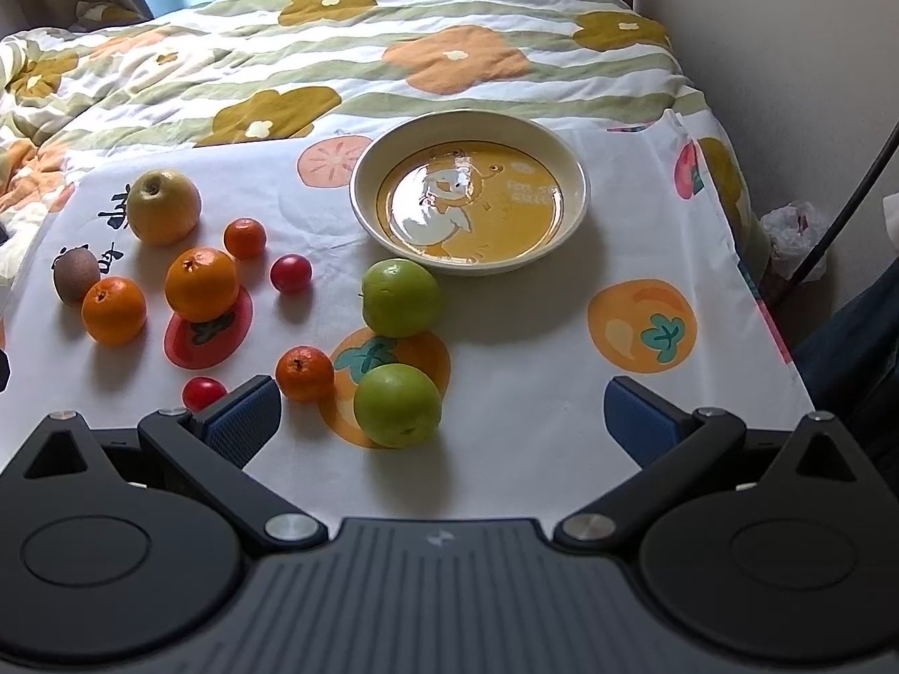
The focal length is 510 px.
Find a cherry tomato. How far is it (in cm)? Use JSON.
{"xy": [290, 272], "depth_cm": 37.9}
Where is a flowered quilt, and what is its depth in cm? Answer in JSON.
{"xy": [363, 47], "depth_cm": 101.0}
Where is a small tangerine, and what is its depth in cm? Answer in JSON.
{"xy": [304, 373], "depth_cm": 31.7}
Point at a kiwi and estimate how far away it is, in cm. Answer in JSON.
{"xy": [77, 270], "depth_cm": 37.7}
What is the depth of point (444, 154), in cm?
48.2
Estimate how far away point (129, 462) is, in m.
0.077
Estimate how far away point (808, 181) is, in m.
0.766
